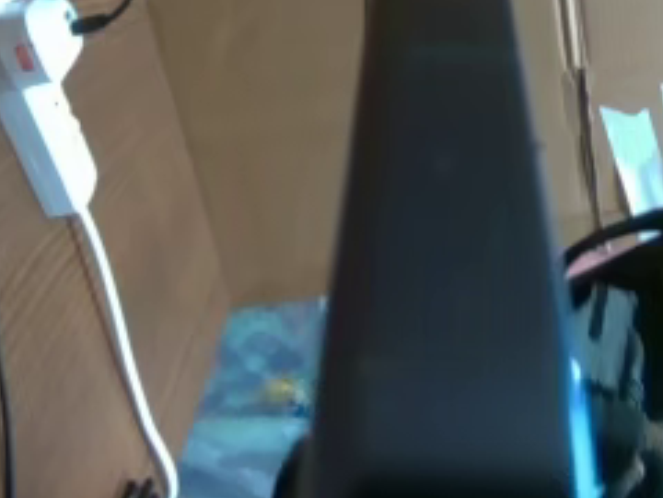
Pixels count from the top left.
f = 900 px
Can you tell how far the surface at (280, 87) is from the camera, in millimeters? 979
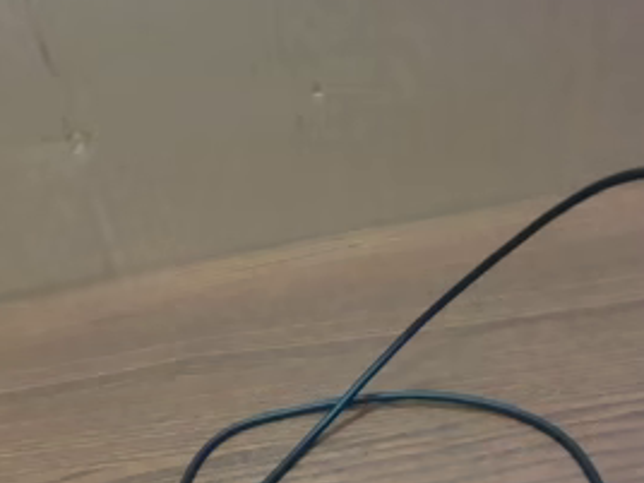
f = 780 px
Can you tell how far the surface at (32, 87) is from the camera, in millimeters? 588
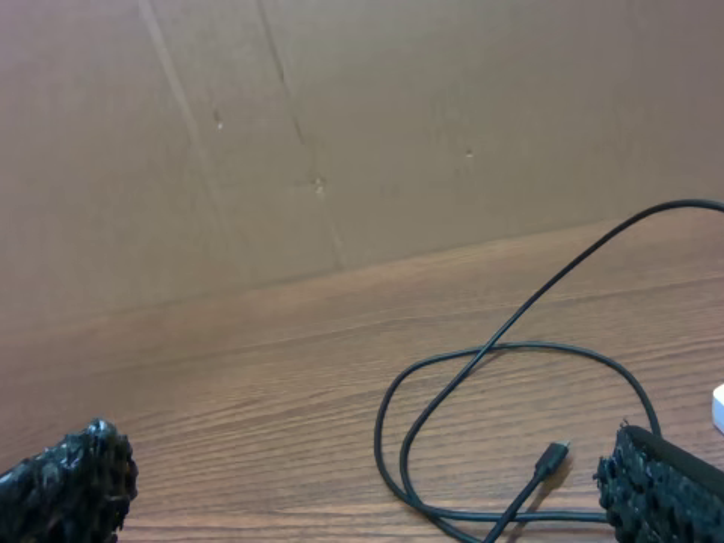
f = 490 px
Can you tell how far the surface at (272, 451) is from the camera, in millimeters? 383
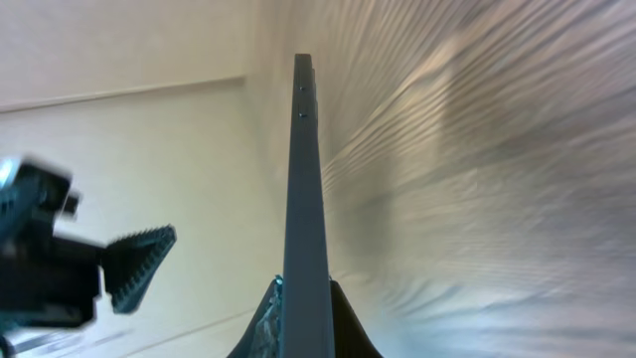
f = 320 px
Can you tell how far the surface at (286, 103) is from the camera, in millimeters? 564
